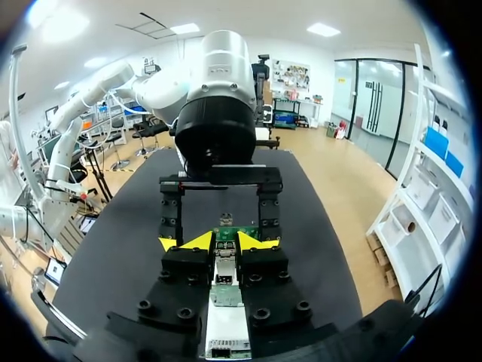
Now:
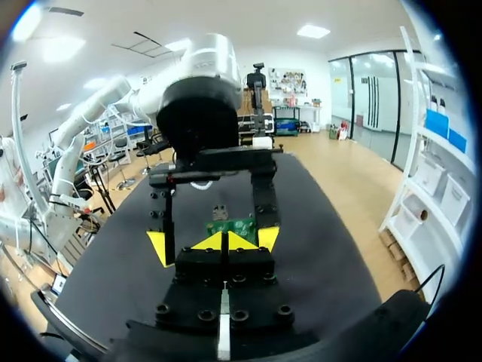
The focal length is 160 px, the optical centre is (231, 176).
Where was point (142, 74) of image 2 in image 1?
[144, 54]
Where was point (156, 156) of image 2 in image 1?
[152, 138]
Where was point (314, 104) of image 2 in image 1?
[315, 100]
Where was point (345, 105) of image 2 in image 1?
[346, 106]
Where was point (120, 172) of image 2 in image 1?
[115, 152]
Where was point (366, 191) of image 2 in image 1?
[357, 194]
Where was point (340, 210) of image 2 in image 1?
[330, 209]
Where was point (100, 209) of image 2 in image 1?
[94, 190]
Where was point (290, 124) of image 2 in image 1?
[289, 117]
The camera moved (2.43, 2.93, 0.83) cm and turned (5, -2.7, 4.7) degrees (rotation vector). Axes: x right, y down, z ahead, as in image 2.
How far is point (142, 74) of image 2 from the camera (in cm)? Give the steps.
Same point in image 1: (144, 54)
Lens distortion: too large to triangulate
Depth by eye ~ 343.1 cm
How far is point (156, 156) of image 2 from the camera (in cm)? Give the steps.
Same point in image 1: (152, 138)
Lens distortion: too large to triangulate
Depth by eye ~ 330.1 cm
